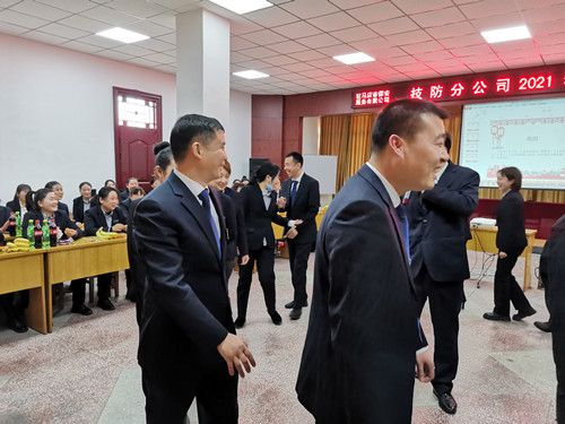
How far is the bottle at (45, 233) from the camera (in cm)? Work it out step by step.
Endpoints: (45, 218), (46, 248)
Real size ~ 27.4 cm
Size in pixels = sqrt((46 - 45)**2 + (248 - 218)**2) = 30 px
Focal length ~ 420 px
Distance = focal length * real size / size in pixels = 420 * 27.4 / 30 = 383.6 cm
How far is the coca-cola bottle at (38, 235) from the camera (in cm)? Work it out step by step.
Endpoints: (38, 219), (37, 248)
Real size ~ 26.2 cm
Size in pixels = sqrt((38 - 37)**2 + (248 - 219)**2) = 29 px
Distance = focal length * real size / size in pixels = 420 * 26.2 / 29 = 379.4 cm
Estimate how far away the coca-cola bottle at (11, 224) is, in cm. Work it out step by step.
Endpoints: (12, 212), (11, 236)
Real size ~ 25.6 cm
Size in pixels = sqrt((12 - 11)**2 + (236 - 212)**2) = 24 px
Distance = focal length * real size / size in pixels = 420 * 25.6 / 24 = 448.0 cm
